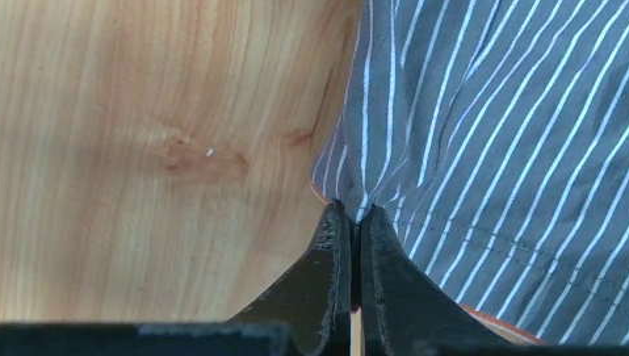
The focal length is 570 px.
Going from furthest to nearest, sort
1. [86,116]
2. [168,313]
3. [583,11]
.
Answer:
[168,313] → [86,116] → [583,11]

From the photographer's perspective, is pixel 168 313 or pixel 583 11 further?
pixel 168 313

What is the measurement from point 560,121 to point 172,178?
11.5 centimetres

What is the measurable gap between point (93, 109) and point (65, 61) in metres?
0.015

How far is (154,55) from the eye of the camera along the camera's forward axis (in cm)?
16.1

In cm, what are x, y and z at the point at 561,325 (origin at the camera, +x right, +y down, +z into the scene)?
(8.0, 4.8, 17.9)

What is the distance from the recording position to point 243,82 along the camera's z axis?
162 millimetres

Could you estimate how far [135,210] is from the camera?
177 millimetres

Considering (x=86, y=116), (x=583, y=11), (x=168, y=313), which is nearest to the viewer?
(x=583, y=11)

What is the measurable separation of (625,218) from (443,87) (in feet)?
0.232

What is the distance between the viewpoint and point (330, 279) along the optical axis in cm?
9.5

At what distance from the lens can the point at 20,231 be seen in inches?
7.12

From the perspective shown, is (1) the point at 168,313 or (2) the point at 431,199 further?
(1) the point at 168,313

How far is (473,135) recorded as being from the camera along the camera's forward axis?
6.32 inches

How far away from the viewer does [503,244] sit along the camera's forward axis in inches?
6.79

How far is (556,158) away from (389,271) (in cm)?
8.8

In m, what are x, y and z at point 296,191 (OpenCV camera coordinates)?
(-0.005, 0.004, 0.172)

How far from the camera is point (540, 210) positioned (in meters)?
0.168

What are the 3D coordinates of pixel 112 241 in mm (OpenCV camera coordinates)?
(-61, 19, 181)

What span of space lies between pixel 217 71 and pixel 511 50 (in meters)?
0.082

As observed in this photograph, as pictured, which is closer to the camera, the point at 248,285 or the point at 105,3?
the point at 105,3

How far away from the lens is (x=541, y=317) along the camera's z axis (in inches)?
7.05

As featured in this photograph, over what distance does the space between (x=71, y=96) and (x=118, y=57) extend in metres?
0.018
